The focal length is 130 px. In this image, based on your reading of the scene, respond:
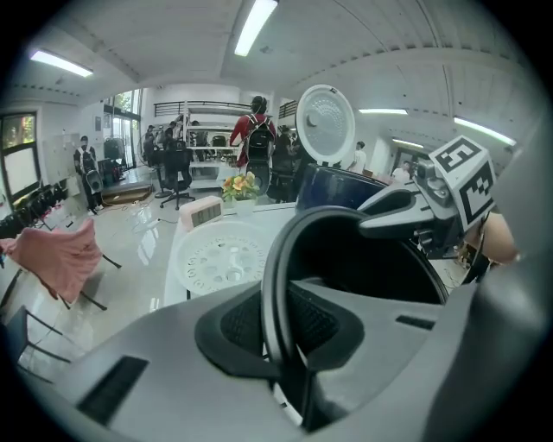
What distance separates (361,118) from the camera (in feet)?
11.119

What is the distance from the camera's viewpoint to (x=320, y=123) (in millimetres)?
354

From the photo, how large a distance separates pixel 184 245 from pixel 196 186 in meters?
2.971

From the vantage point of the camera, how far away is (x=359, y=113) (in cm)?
316.1

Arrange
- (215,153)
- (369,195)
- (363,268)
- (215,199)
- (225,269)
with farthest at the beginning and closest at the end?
(215,153) → (215,199) → (225,269) → (369,195) → (363,268)

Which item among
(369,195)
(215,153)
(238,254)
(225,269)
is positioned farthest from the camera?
(215,153)

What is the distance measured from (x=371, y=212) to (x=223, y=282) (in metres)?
0.303

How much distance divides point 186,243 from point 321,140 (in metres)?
0.500

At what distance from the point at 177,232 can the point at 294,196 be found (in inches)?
64.04

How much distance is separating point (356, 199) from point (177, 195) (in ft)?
9.023

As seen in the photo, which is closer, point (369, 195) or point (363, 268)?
point (363, 268)

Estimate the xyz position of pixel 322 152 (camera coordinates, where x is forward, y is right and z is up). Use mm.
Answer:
(405, 165, 229)

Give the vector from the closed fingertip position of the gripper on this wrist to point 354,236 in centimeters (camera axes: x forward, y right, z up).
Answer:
(3.8, 9.2, 3.1)

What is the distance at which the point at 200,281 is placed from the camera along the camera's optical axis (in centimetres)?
22.7

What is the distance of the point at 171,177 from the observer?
174.1cm

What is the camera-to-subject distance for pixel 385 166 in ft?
14.313

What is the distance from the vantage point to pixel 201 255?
11.24 inches

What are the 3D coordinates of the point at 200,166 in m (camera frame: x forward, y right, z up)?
(2.474, -1.587, 1.132)

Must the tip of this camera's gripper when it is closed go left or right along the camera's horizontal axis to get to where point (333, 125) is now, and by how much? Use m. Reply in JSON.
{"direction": "right", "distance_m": 0.199}

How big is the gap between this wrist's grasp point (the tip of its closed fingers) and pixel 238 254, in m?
0.228

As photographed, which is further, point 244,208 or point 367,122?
point 367,122

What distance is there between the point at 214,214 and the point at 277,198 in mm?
1526

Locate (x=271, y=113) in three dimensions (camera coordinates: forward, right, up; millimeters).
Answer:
(2901, -79, 2796)

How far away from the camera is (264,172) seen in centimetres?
144.4

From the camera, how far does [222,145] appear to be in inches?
100.53

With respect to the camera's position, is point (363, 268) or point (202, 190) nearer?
point (363, 268)

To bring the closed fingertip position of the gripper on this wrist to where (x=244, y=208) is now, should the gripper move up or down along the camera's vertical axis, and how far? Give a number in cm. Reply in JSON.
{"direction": "up", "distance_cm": 8.9}
